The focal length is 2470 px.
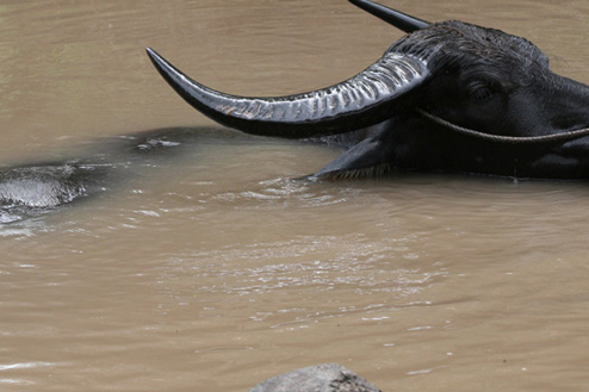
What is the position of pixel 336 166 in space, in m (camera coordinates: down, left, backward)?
(-0.13, -0.18, -10.75)

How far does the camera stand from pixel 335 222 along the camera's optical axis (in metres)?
9.49

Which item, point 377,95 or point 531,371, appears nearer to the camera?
point 531,371

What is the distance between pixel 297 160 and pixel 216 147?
1.83ft

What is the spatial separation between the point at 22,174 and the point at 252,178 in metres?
1.03

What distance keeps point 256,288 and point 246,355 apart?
1.18 meters

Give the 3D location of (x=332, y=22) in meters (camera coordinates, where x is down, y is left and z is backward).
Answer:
(-1.14, -0.25, -16.16)

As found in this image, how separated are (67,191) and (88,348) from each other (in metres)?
3.37

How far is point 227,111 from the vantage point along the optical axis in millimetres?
10054

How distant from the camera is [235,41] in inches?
608

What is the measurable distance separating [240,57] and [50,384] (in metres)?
8.18

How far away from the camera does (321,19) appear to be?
16.3 metres

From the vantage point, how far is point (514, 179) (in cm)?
1047

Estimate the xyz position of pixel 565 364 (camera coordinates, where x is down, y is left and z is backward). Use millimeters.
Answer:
(429, -692, -6309)

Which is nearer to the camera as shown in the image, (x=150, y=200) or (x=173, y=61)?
(x=150, y=200)

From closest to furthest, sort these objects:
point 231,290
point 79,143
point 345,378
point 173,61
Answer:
1. point 345,378
2. point 231,290
3. point 79,143
4. point 173,61

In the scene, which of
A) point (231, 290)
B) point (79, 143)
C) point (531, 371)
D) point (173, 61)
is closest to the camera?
point (531, 371)

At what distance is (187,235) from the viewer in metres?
9.31

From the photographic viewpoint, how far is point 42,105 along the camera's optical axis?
13.3 meters

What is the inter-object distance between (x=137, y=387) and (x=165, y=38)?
9.43m

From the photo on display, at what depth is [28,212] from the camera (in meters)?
9.97

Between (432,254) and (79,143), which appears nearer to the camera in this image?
(432,254)

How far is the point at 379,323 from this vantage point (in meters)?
7.14
